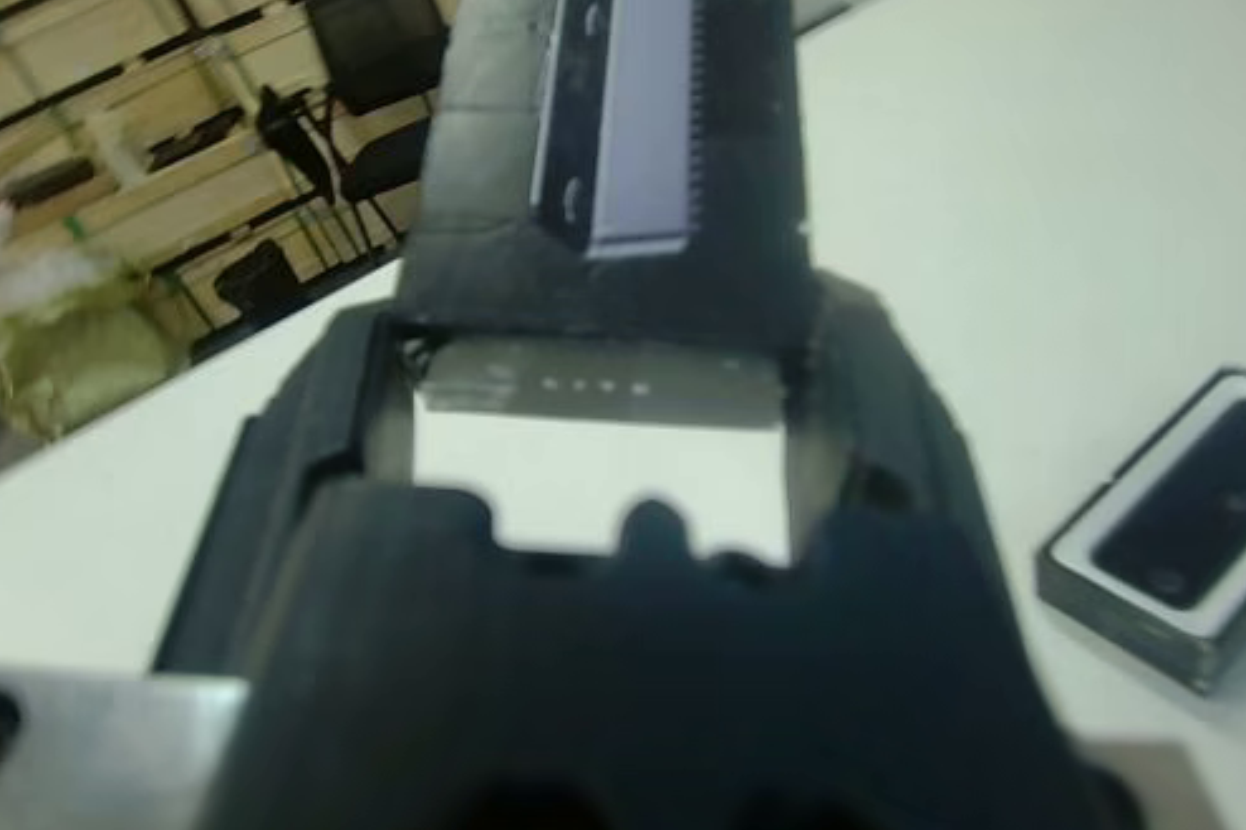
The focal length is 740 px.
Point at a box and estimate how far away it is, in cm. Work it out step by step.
Location: (614, 192)
Edge pixels: (446, 71), (795, 97)
Size in pixels = √((795 − 446)² + (97 − 71)²) = 350 px
Real size ≈ 4.9 cm
Distance from the camera = focal length × real size / size in pixels = 740 × 4.9 / 350 = 10.4 cm
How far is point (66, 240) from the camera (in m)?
2.20
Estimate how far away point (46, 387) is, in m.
2.02
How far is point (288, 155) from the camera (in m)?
2.31
